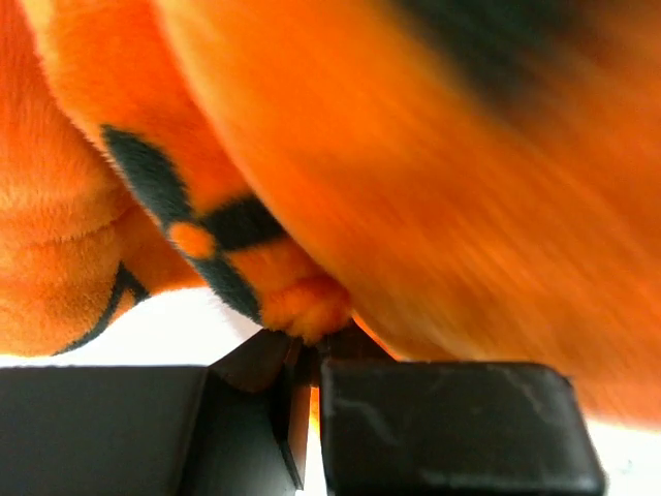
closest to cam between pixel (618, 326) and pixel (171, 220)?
pixel (618, 326)
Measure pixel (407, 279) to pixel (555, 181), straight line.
approximately 4 centimetres
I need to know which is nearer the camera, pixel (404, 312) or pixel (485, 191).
pixel (485, 191)
